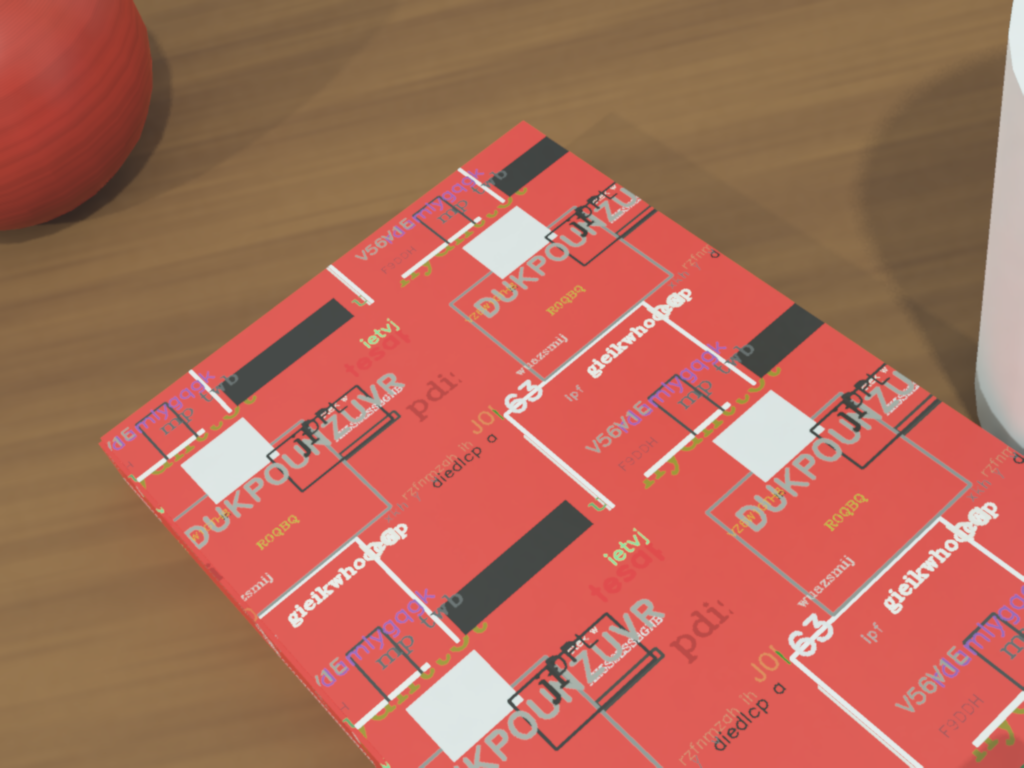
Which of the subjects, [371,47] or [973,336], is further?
[371,47]

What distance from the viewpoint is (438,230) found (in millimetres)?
333

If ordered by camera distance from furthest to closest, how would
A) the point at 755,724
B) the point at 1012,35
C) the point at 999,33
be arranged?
the point at 999,33 > the point at 755,724 > the point at 1012,35

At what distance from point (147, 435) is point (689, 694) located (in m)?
0.13

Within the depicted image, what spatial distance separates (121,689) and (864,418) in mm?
156

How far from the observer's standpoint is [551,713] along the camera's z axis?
25.8 cm

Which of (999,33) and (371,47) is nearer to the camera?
(999,33)

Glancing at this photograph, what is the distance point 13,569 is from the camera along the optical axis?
320 millimetres

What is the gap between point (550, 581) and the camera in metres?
0.27

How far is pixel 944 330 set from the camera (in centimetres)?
31.1

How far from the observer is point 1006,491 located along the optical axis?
267 millimetres

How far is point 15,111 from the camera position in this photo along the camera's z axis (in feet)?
1.10

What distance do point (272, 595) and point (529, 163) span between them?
11.8 cm

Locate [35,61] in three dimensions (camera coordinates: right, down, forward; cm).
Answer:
(-10.7, -7.3, 33.3)

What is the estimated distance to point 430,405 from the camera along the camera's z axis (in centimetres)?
30.4

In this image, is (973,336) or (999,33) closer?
(973,336)

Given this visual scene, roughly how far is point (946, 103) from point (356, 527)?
0.17 m

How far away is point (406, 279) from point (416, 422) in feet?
0.13

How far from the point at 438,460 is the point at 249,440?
0.137ft

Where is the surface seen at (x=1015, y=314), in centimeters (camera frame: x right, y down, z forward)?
(8.6, -1.2, 25.4)

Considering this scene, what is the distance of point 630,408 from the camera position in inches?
11.57

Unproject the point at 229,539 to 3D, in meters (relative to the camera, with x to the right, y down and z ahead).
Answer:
(-0.056, 0.031, 0.293)

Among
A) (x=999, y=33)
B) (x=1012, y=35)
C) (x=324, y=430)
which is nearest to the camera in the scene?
(x=1012, y=35)
